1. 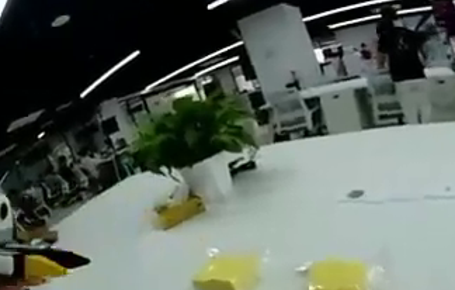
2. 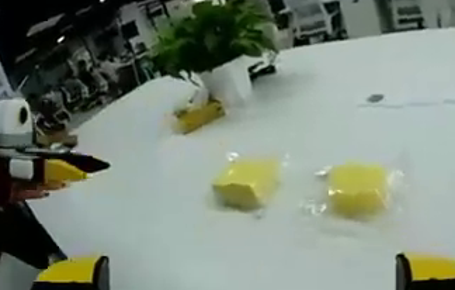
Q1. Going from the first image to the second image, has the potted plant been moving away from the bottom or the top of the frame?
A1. The bottom.

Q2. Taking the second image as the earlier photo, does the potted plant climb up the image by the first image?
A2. No.

